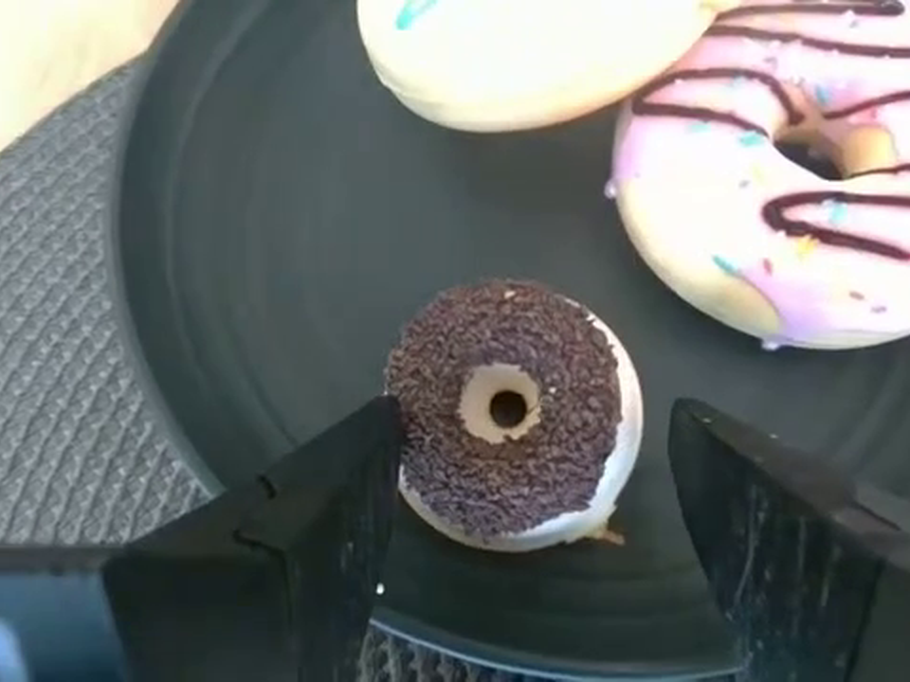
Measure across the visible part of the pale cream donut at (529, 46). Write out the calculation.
Physical span ~ 6.0 cm
Edges: (372, 66), (668, 66)
Apparent span = 668 - 372 = 296 px
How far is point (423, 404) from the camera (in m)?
0.107
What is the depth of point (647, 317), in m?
0.140
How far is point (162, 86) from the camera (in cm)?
13.6
